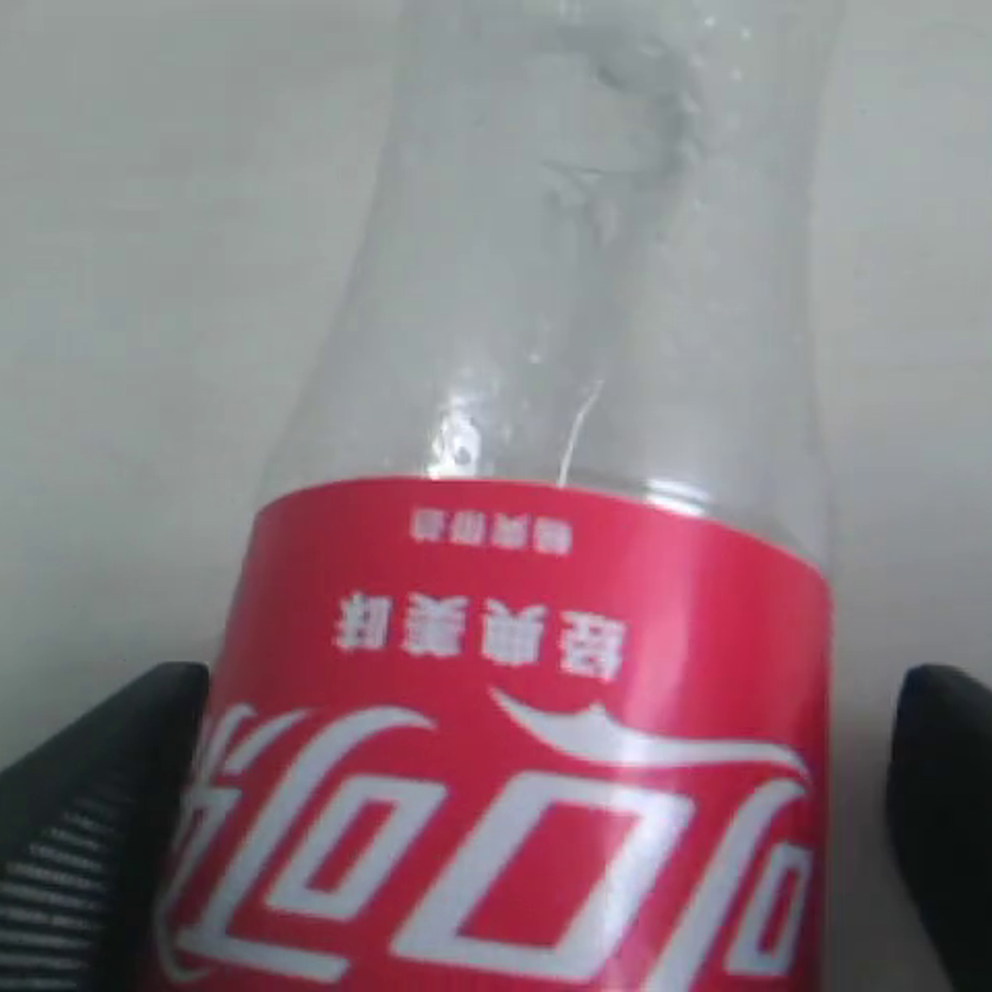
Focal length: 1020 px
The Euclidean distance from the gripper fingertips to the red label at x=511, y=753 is 1.6 inches.
